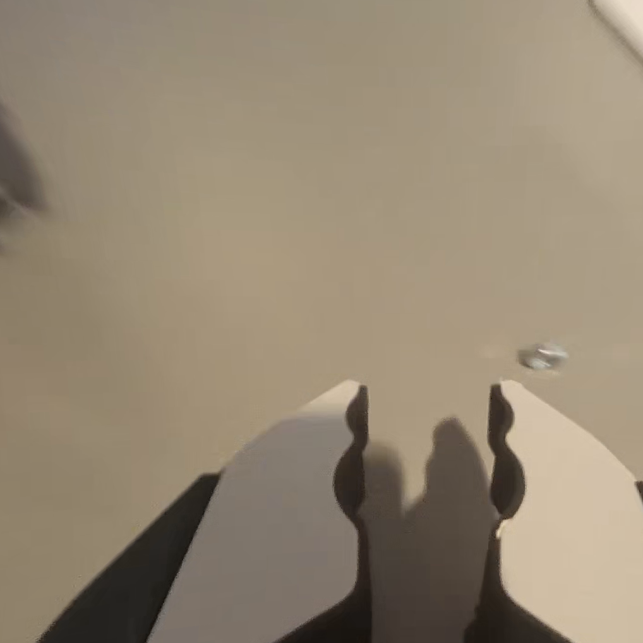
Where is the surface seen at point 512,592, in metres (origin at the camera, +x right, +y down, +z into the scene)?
(0.026, 0.038, 0.061)

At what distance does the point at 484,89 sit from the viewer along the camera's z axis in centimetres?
28.8

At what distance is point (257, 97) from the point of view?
308mm

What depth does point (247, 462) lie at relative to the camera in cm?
9.8

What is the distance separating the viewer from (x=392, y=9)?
0.32m

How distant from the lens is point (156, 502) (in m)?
0.21

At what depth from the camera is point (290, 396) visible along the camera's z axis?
22.6 cm

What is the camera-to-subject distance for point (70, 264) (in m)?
0.28

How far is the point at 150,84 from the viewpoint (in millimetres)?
322

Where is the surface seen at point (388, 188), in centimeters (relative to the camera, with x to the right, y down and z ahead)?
(3.7, -6.2, 26.9)

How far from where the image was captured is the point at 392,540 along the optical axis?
189 mm

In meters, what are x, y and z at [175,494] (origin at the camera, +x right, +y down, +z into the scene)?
(-0.057, 0.073, 0.215)
